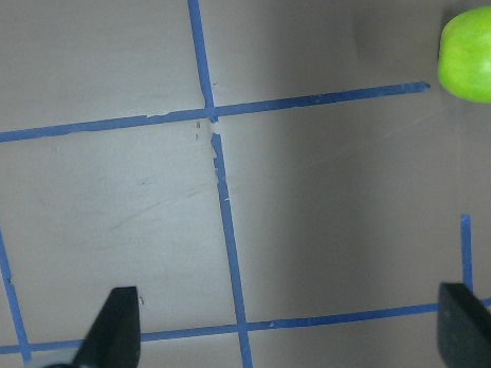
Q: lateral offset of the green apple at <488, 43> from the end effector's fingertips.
Right 0.177 m.
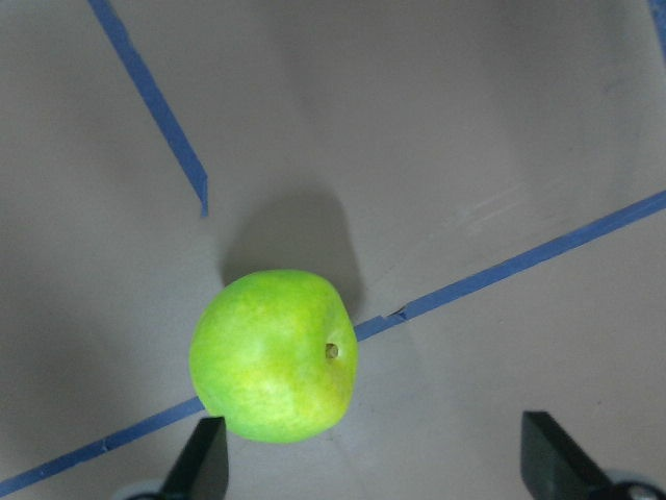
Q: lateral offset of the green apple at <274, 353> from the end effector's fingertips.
Left 0.038 m.
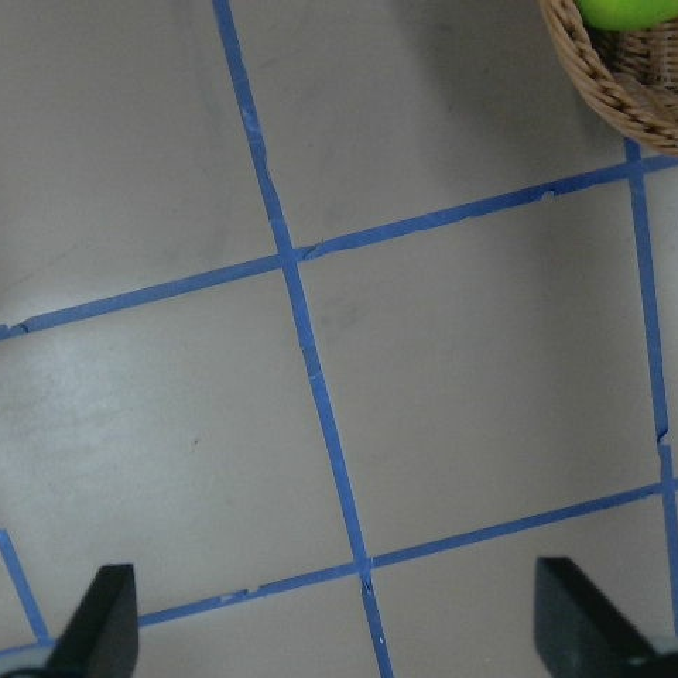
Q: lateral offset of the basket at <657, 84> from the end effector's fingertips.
Right 0.219 m.
